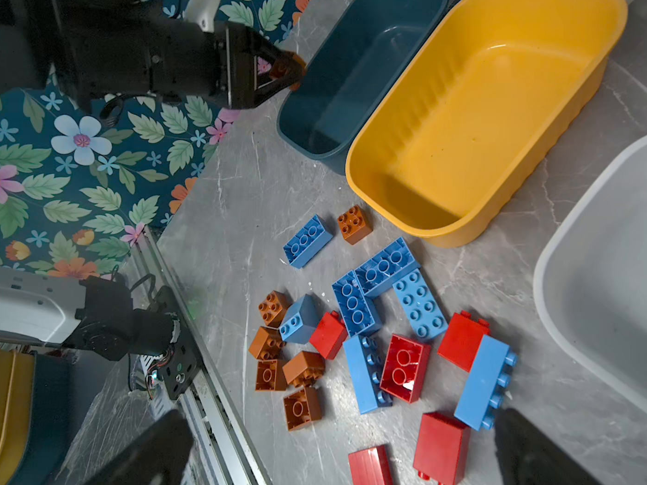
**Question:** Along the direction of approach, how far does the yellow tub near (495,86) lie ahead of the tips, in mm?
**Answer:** 315

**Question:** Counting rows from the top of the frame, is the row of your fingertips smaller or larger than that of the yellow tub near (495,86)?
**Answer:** larger

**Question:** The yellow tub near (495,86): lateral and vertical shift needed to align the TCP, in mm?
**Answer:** right by 174, up by 85

